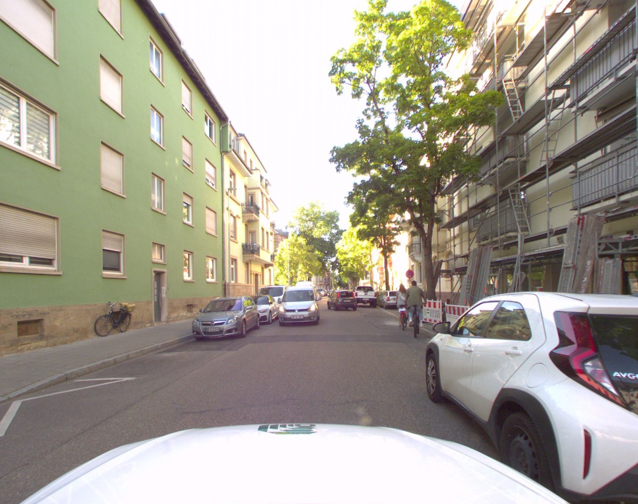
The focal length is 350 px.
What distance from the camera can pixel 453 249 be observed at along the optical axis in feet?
76.6

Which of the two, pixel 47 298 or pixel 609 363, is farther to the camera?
pixel 47 298

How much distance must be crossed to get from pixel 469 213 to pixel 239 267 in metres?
16.8

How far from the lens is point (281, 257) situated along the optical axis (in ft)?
208

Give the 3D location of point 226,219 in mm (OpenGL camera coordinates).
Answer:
(-6720, 2287, -24962)

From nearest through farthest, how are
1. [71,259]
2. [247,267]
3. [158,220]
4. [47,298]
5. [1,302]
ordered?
[1,302]
[47,298]
[71,259]
[158,220]
[247,267]

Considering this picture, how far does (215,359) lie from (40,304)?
5145mm

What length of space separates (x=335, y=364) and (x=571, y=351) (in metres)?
5.09

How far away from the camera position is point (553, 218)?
42.4 ft

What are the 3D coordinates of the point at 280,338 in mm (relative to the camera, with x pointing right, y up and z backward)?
(-1318, -2756, -11115)

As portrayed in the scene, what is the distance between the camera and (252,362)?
292 inches

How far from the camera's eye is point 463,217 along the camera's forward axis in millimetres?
19776

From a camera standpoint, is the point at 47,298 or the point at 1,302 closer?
the point at 1,302

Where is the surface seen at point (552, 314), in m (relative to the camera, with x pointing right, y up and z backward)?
(1.67, -0.47, -2.74)

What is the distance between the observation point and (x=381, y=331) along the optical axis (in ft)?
42.8

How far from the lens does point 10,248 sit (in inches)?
311

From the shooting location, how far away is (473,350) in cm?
350

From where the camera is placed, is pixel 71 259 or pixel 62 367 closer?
pixel 62 367

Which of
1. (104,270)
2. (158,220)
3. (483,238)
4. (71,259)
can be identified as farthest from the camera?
(483,238)

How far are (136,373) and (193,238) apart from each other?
13259 mm

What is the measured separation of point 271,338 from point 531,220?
417 inches

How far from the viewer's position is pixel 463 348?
3.75 meters

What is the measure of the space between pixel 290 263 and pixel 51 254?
51000 millimetres
